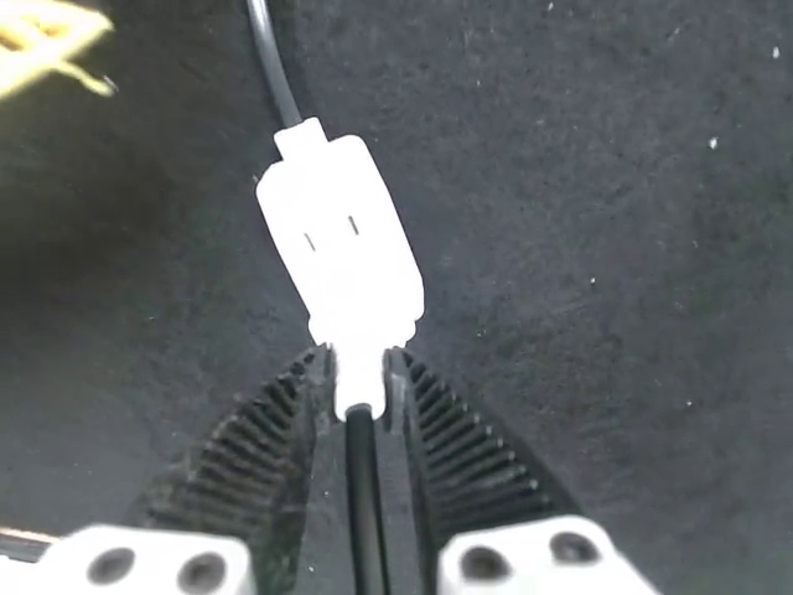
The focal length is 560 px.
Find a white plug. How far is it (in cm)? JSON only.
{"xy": [326, 205], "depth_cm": 14.0}
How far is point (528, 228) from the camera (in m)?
0.153
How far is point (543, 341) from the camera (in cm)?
16.9
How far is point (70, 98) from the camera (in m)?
0.140
